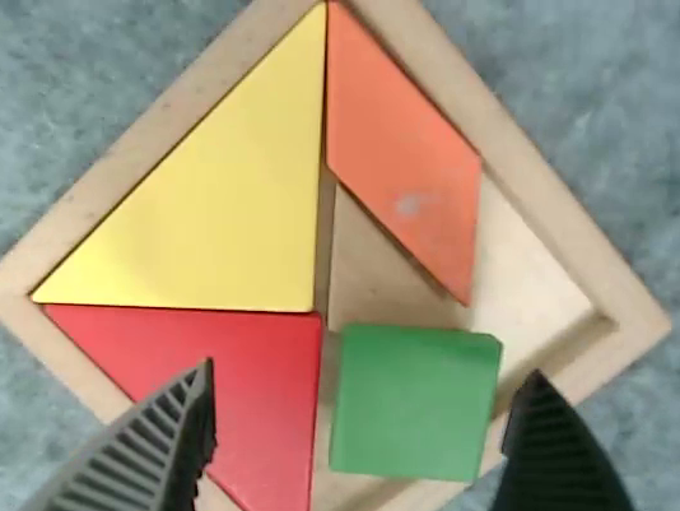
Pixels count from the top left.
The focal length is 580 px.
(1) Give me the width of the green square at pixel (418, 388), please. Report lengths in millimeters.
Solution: 33mm
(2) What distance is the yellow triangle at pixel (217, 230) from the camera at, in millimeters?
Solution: 123mm
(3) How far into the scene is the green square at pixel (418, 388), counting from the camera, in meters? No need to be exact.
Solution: 0.12m
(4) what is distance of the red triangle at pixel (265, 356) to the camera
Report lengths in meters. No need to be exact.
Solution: 0.13m
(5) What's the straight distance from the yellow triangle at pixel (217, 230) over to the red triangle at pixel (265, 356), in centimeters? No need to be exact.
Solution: 3cm
